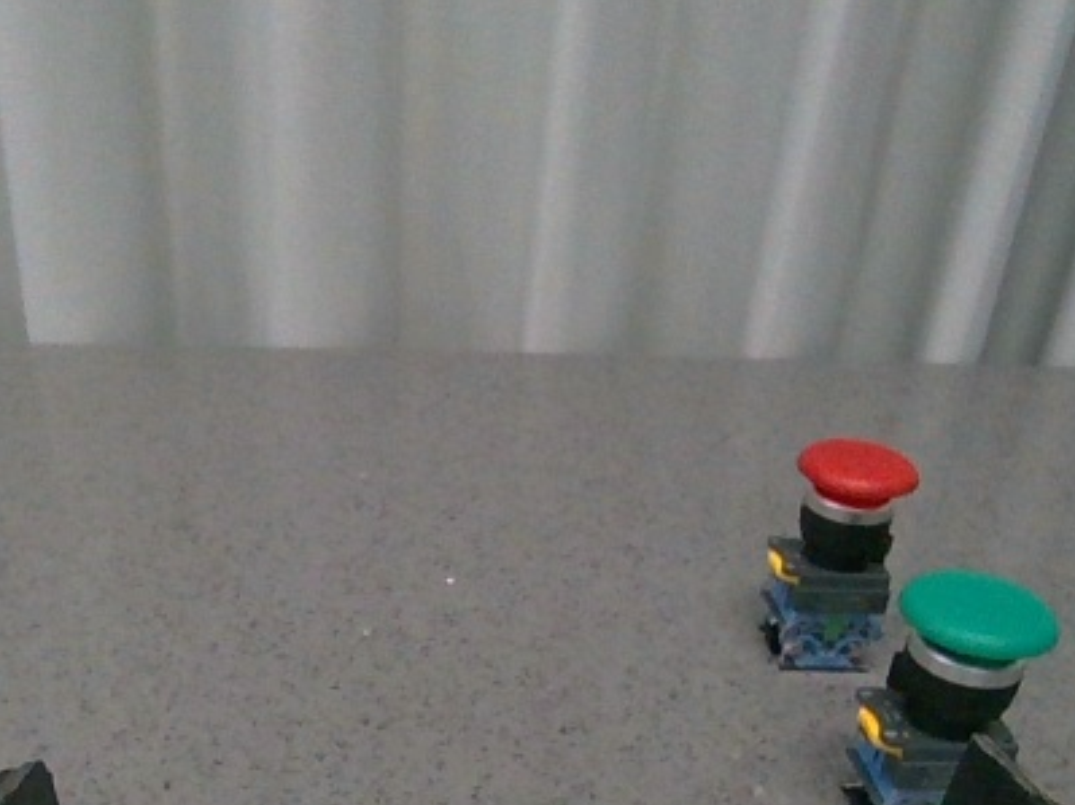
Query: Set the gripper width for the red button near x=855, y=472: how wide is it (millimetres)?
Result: roughly 36 mm
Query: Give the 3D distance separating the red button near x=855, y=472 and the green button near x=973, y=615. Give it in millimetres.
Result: roughly 84 mm
